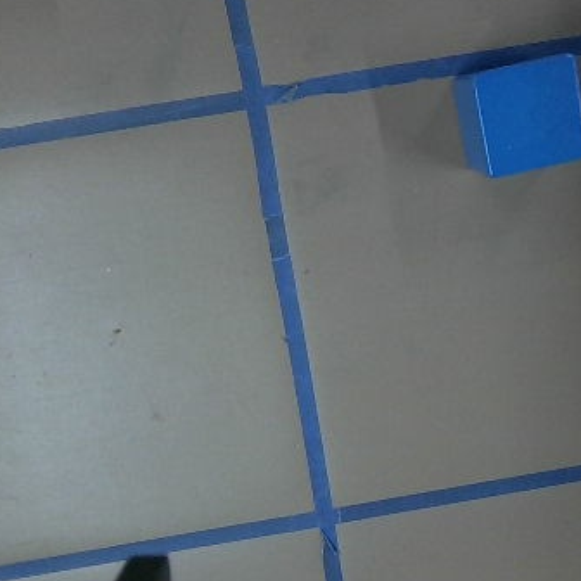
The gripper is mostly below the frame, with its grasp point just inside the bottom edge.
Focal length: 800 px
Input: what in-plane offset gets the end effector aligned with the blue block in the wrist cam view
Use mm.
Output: 68 mm right, 106 mm up
